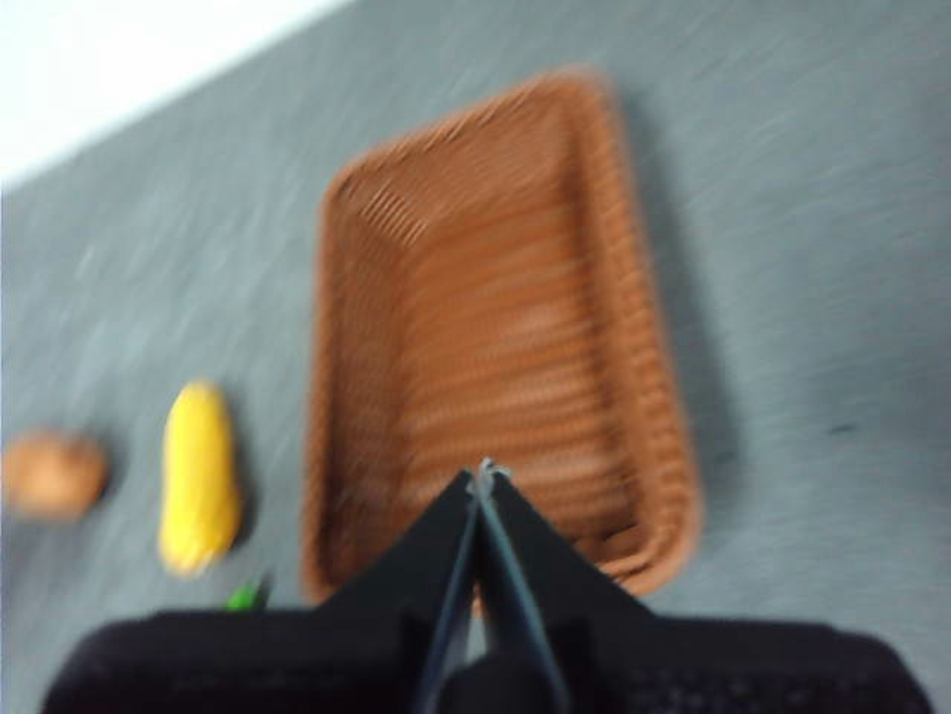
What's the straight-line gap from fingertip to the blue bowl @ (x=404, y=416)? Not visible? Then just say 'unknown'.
unknown
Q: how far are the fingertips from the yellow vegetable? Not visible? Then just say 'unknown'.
About 35.6 centimetres.
